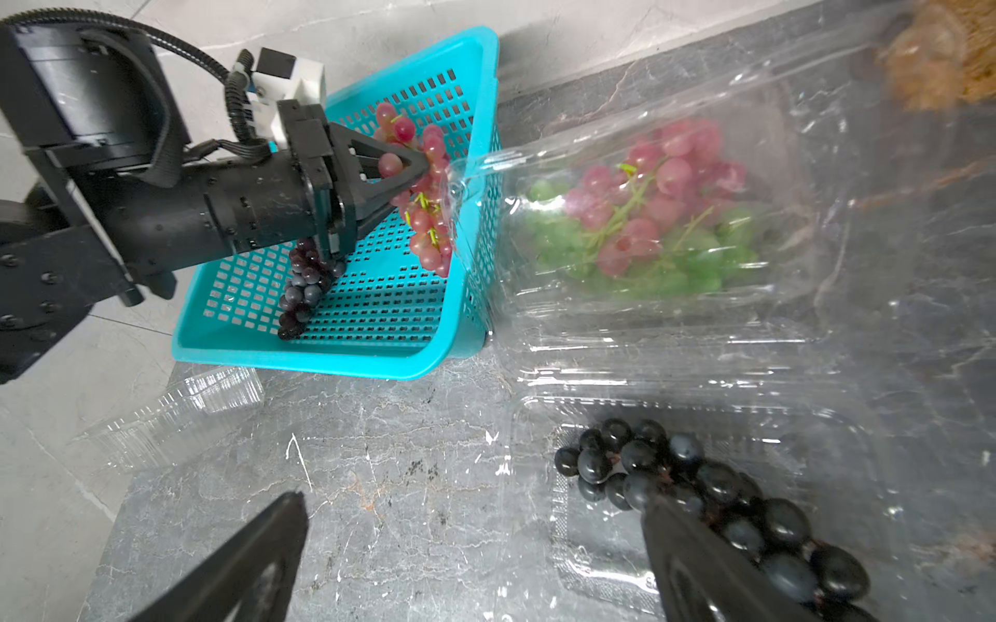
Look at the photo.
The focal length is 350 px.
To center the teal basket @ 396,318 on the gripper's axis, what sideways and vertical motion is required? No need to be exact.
It's 86 mm left and 74 mm down in the gripper's frame.

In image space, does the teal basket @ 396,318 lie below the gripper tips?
No.

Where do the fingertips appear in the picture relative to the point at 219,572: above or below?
In the picture, the fingertips are above the point at 219,572.

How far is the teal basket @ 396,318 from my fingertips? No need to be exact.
271 mm, roughly.

